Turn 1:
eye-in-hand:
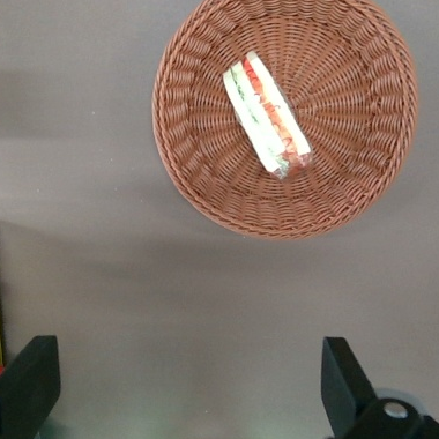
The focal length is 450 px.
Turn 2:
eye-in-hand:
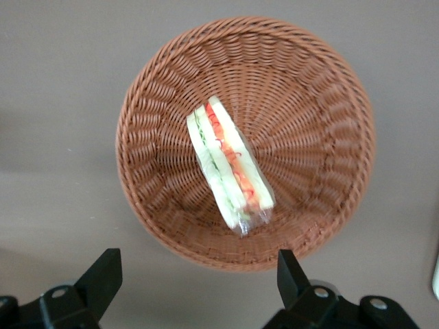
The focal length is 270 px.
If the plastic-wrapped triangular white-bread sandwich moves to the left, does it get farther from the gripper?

no

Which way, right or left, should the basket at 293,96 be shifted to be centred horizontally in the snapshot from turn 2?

left

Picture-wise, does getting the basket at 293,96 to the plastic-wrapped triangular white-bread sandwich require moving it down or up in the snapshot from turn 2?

down

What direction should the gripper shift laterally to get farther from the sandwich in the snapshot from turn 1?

left

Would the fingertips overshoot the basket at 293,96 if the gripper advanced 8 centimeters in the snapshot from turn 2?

no

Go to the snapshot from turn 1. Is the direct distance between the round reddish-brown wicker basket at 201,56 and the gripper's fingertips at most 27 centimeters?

no

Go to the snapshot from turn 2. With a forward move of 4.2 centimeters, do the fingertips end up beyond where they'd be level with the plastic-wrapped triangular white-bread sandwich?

no

